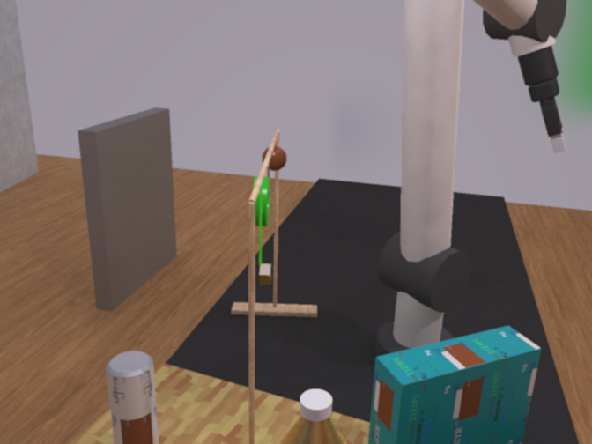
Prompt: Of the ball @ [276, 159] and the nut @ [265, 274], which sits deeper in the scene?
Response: The ball lies farther out.

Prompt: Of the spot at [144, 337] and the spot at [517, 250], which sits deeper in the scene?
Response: The spot at [144, 337] lies farther out.

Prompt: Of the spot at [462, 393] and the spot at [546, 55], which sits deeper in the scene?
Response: The spot at [546, 55] lies farther out.

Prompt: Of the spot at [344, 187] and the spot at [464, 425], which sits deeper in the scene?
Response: The spot at [344, 187] lies farther out.

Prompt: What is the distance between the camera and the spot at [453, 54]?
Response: About 733 mm.

